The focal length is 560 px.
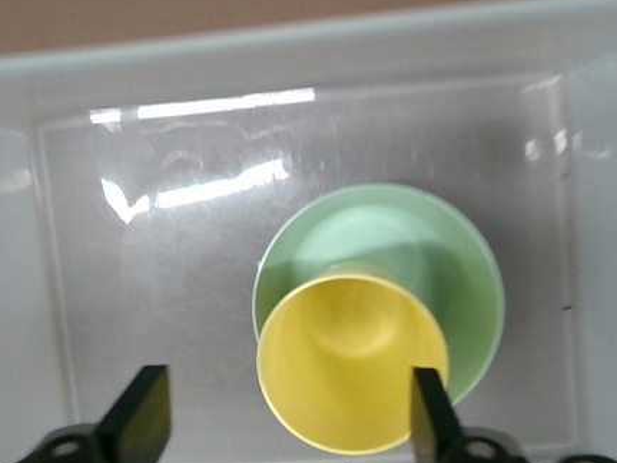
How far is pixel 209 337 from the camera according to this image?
1.066ft

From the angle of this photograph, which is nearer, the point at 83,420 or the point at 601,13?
the point at 601,13

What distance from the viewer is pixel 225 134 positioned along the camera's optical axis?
1.015 feet

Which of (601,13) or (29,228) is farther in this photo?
(29,228)

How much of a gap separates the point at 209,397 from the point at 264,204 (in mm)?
118

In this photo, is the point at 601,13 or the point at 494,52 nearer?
the point at 601,13

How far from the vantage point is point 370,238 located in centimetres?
31.1

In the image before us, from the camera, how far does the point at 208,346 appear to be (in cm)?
32.6

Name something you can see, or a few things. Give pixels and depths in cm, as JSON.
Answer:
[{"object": "mint-green bowl", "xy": [457, 268], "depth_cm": 29.1}, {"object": "cup", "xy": [351, 360], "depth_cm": 30.1}]

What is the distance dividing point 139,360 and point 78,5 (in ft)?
0.675

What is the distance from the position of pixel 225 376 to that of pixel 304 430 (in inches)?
4.11

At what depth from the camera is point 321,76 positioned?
0.281m

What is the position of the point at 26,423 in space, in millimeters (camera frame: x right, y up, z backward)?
(-150, -102, -304)

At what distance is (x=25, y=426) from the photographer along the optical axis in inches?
11.90

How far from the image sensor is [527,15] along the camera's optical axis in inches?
7.73

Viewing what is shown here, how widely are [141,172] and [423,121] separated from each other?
16.1 cm

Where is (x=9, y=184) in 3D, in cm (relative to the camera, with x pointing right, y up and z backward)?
(-16.0, 2.5, -29.8)

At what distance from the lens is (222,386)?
12.91 inches
